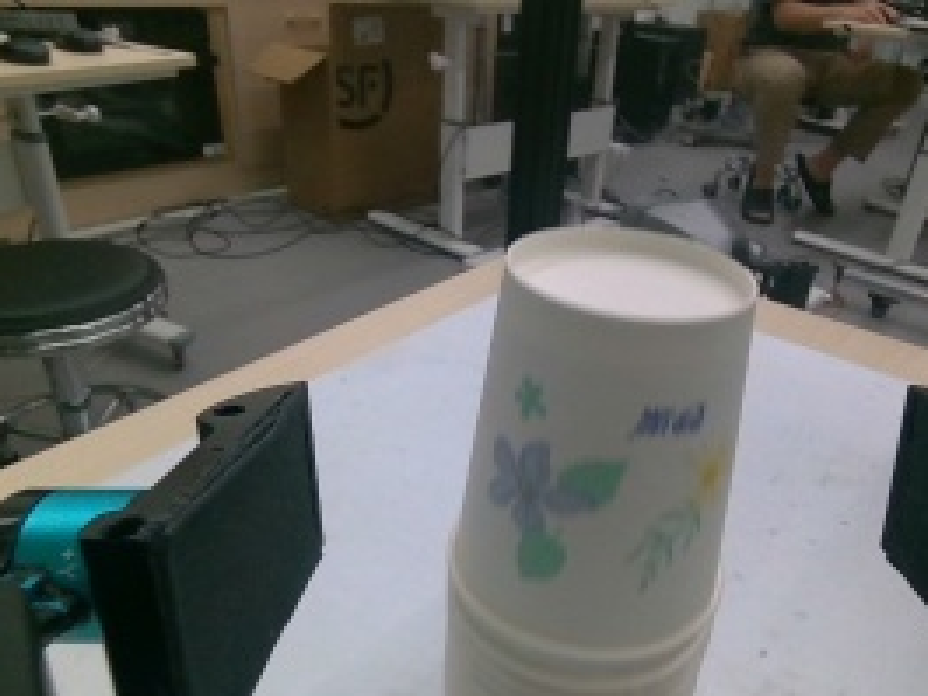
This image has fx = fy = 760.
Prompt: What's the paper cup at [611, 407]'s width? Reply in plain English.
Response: Probably around 5.5 centimeters.

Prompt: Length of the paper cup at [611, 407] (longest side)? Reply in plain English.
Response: Best guess, 9.3 centimeters.

